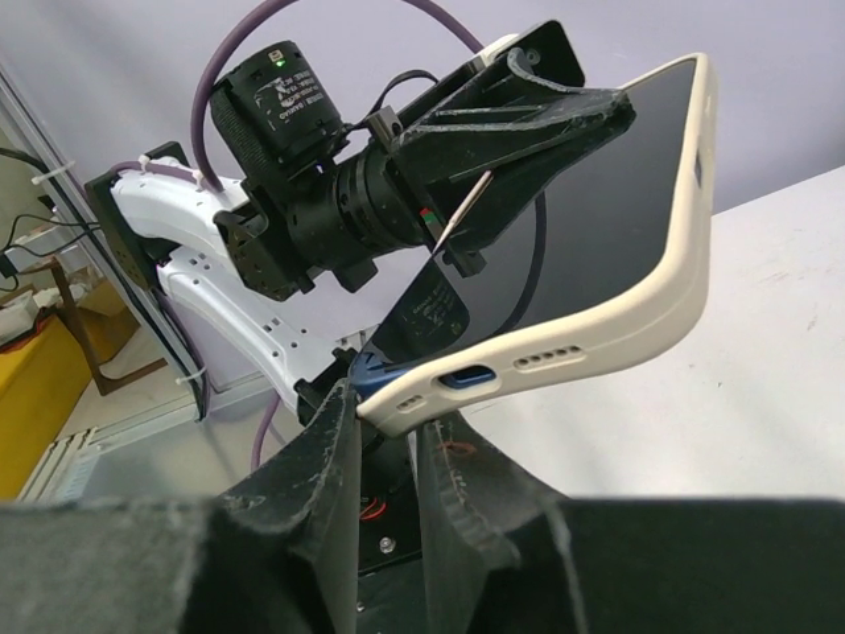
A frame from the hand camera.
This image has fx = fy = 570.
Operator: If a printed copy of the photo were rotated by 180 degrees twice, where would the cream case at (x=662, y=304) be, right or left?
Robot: right
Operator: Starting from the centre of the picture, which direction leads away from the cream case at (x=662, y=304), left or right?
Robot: left
